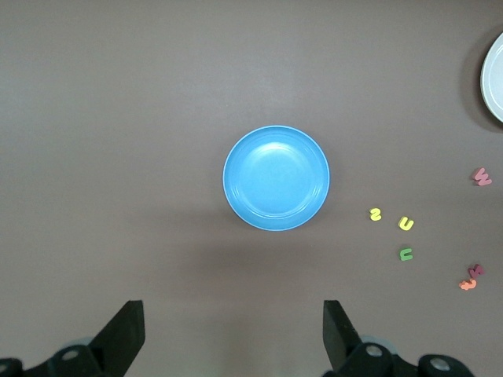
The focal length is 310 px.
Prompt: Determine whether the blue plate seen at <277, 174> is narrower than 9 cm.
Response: No.

